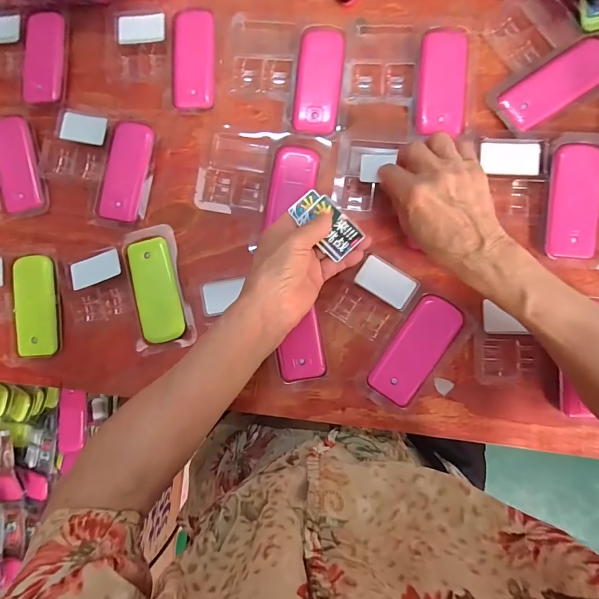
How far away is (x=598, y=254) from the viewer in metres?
0.34

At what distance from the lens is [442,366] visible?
35.2 cm

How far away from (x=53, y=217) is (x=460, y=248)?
1.341 feet

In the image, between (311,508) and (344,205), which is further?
(344,205)

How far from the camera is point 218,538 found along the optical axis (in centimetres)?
24.4

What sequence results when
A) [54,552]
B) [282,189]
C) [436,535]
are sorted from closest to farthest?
[54,552] → [436,535] → [282,189]

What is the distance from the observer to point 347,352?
363 millimetres

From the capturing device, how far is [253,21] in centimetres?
35.4

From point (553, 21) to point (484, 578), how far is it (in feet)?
1.57

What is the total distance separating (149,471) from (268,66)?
1.282ft

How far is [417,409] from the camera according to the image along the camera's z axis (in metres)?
0.36

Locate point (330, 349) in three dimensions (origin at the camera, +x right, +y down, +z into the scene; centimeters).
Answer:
(3.0, 4.9, 36.2)

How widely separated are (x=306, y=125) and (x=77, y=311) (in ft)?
1.01

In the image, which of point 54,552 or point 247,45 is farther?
point 247,45

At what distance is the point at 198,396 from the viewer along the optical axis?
0.838 feet

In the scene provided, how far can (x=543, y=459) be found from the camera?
1.07 meters

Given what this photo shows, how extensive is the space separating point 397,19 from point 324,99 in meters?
0.13

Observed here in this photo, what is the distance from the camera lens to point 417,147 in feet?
0.95

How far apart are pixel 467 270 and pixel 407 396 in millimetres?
130

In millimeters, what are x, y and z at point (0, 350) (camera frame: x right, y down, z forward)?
(-321, 54, 364)

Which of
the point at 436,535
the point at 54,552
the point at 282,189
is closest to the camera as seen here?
the point at 54,552

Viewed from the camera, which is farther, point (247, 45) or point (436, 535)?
point (247, 45)

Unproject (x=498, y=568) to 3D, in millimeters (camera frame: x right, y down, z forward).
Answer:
(118, 160, 230)
